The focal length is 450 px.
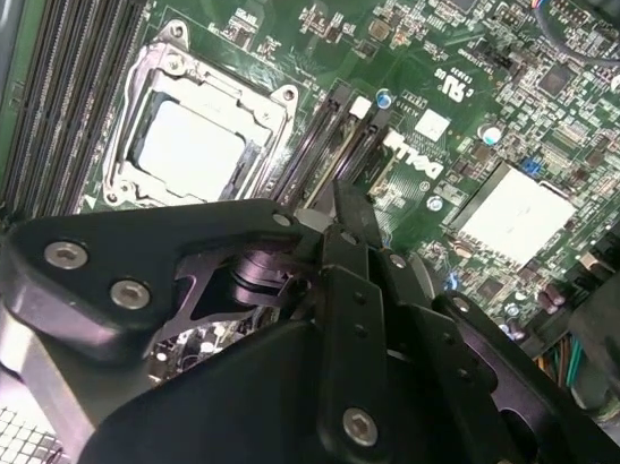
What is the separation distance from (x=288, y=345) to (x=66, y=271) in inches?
1.56

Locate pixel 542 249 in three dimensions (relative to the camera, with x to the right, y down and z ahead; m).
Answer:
(0.129, 0.010, 0.247)

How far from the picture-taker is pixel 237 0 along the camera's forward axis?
191 mm

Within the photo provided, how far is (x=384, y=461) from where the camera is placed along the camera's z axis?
0.062 metres

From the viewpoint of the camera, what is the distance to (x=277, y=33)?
197mm

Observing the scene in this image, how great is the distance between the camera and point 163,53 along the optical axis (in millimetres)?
198

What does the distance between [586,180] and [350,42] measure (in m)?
0.139

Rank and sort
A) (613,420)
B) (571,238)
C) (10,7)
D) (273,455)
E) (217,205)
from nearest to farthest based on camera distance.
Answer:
(273,455)
(217,205)
(10,7)
(613,420)
(571,238)

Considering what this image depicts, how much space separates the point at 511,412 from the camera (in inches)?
4.13

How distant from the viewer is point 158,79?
202mm

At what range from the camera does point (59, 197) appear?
9.45 inches

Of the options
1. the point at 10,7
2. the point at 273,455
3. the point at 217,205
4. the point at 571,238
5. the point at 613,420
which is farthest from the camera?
the point at 571,238

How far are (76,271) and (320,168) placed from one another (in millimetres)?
163

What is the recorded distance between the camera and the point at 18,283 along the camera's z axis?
68 millimetres

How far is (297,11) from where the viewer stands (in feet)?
0.632

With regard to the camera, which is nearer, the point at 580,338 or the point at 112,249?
the point at 112,249

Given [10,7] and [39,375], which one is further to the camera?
[10,7]

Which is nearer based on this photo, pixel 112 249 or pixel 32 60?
pixel 112 249

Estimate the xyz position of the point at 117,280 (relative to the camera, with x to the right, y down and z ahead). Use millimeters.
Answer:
(-32, 8, 75)

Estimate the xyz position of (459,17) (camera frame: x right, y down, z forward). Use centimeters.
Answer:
(6.5, -9.3, 19.2)

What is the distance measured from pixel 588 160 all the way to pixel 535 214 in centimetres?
3.6

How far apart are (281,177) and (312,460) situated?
17.8 cm

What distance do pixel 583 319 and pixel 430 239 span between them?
0.088m
